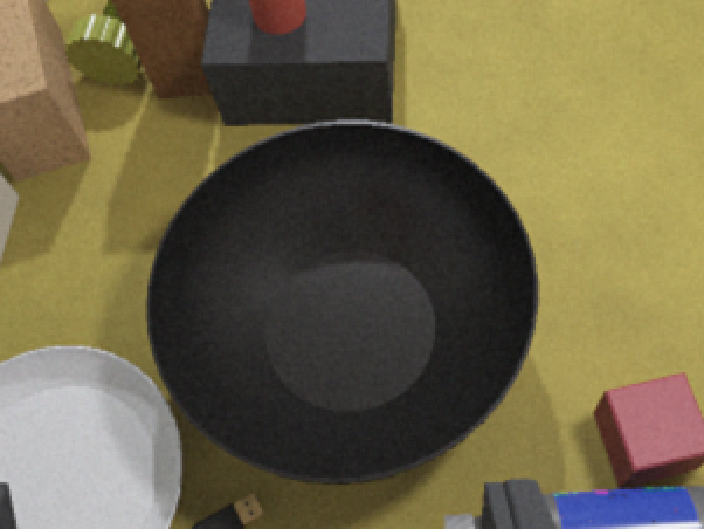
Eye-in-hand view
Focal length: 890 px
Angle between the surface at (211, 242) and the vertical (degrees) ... 37
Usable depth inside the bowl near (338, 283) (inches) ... 2.3
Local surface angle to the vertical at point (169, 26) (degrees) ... 0
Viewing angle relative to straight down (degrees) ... 26
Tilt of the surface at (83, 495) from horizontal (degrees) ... 0
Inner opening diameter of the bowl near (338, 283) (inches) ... 7.5
